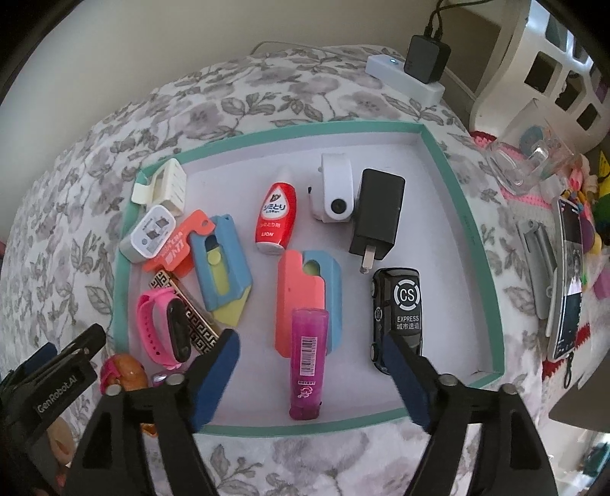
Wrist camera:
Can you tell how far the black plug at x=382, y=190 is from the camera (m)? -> I'd estimate 0.142 m.
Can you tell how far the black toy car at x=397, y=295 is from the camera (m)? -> I'd estimate 0.135 m.
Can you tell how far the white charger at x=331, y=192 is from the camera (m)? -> I'd estimate 0.141 m.
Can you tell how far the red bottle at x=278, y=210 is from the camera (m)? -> I'd estimate 0.164 m.
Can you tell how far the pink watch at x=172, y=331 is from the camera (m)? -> I'd estimate 0.128 m.
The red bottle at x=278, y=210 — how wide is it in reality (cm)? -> It's about 2.7 cm across.
